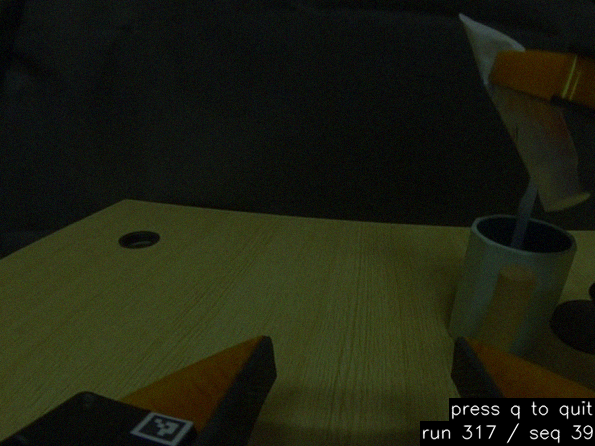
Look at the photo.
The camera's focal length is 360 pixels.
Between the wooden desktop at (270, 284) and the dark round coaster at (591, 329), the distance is 12.6 inches.
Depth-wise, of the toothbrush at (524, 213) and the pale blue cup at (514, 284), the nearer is the pale blue cup.
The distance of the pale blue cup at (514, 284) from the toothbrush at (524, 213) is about 3.5 inches.
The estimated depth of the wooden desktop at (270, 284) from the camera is 14.1 inches.
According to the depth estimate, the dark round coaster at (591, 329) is 8.6 inches from the camera.
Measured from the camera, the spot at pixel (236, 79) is 18.6 inches away.
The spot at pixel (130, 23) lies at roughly 18.5 inches from the camera.
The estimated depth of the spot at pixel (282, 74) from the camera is 17.8 inches.
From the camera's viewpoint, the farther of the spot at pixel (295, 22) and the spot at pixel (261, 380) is the spot at pixel (295, 22).
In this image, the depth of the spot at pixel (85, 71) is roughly 20.7 inches.
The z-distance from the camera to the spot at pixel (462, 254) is 16.0 inches.
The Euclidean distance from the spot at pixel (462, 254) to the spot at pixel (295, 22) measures 16.5 inches.
